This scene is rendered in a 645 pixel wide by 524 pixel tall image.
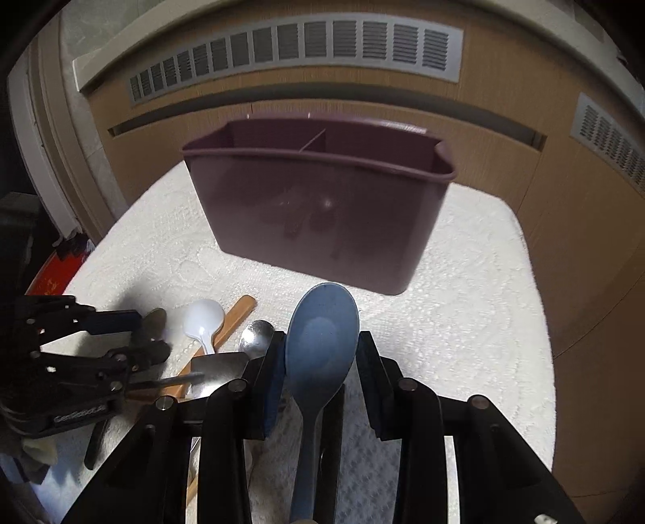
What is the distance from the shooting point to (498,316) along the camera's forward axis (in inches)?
6.60

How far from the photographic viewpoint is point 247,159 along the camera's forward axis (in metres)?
0.132

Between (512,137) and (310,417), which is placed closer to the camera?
(310,417)

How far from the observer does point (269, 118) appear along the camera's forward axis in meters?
0.179

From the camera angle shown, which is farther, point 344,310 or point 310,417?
point 344,310

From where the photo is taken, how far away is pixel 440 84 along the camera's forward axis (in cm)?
21.5

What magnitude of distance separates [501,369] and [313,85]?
0.381m

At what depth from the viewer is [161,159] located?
41.5 centimetres

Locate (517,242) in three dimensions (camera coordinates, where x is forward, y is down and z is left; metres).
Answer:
(0.225, -0.037, -0.233)

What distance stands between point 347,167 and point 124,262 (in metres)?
0.262

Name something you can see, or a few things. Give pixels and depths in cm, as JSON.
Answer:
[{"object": "maroon two-compartment caddy", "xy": [323, 214], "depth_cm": 14.8}, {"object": "blue spoon", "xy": [323, 335], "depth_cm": 11.8}]

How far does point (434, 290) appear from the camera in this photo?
0.618ft

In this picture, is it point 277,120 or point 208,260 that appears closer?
point 277,120

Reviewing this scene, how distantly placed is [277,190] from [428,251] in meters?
0.149

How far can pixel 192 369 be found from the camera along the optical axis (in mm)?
142

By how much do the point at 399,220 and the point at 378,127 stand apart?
0.086 metres

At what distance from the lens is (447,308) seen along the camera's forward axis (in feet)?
0.579

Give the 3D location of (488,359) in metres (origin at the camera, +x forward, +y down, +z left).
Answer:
(0.145, 0.064, -0.124)
